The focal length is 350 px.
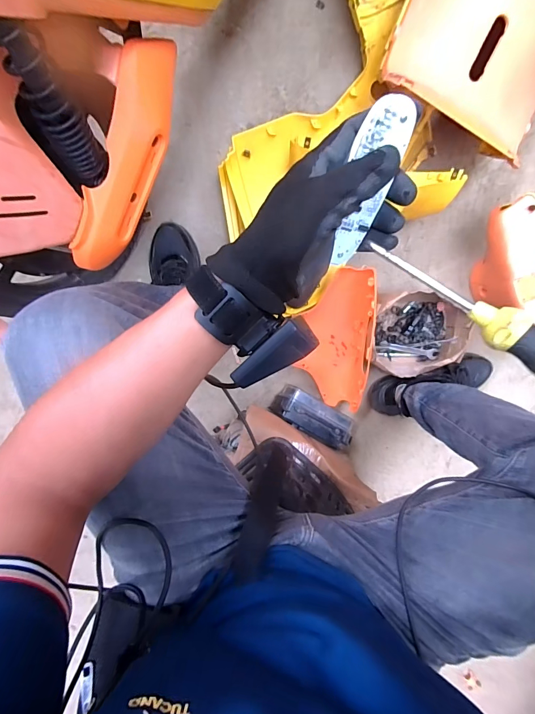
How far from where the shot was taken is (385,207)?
0.27 metres

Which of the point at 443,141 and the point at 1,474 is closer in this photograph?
the point at 1,474

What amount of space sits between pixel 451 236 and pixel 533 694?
4.053ft

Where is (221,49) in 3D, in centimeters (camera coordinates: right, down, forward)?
(-8.9, -60.1, 68.5)

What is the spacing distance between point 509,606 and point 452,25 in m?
0.83

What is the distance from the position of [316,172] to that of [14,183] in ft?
1.16

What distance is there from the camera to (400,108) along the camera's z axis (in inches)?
8.97

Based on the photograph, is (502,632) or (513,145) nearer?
(502,632)

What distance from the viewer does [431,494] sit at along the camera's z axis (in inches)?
17.99

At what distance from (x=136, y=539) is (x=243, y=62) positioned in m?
0.84

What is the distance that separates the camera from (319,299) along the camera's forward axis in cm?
71.2

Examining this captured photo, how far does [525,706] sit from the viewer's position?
3.116 ft

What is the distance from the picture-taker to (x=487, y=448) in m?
0.49

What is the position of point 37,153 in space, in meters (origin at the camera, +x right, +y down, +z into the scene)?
(-0.257, -0.227, 0.391)

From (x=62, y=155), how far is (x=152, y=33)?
45.5 cm

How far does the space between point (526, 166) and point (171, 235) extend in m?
0.78

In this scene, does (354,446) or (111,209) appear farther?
(354,446)

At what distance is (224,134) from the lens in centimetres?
71.3

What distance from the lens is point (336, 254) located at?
0.931 feet

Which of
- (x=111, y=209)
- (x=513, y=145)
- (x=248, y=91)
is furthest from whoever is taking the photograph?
(x=248, y=91)

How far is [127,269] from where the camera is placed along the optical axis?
29.44 inches

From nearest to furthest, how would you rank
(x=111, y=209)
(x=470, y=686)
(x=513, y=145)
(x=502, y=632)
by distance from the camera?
(x=502, y=632)
(x=111, y=209)
(x=513, y=145)
(x=470, y=686)

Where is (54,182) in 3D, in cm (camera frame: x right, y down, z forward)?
(-25.4, -20.8, 41.8)
